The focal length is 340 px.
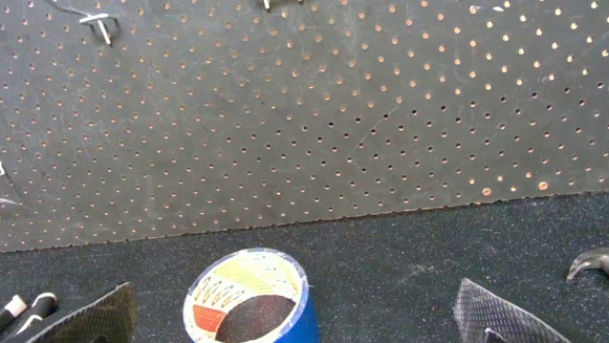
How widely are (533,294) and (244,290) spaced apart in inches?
8.69

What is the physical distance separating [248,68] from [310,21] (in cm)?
6.8

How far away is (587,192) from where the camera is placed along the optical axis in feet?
1.078

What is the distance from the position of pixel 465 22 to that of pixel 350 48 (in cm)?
9.4

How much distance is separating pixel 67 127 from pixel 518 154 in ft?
1.474

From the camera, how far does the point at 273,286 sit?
286mm

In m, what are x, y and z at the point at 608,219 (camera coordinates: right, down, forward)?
(0.261, 0.042, 0.298)

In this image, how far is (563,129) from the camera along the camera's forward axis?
309 millimetres

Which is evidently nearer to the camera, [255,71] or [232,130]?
[255,71]

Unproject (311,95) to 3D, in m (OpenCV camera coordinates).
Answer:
(0.006, -0.069, 0.318)

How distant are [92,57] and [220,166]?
158 millimetres

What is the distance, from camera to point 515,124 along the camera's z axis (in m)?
0.311

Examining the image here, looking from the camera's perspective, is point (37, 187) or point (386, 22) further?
point (37, 187)

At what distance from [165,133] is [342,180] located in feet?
0.610

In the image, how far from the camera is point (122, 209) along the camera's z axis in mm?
386

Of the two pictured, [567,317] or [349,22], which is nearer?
[567,317]

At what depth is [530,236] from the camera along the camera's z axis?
29.7cm

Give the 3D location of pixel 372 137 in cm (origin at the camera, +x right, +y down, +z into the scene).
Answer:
(6.4, -3.2, 32.7)

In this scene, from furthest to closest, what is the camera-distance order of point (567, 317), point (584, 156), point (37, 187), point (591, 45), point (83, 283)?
point (37, 187), point (83, 283), point (584, 156), point (591, 45), point (567, 317)

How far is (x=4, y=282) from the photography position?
375 millimetres

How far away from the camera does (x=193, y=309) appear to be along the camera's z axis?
0.776 feet

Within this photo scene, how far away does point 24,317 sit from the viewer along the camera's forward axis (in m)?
0.321

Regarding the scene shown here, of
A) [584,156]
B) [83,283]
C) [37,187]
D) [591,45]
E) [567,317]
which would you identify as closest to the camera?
[567,317]
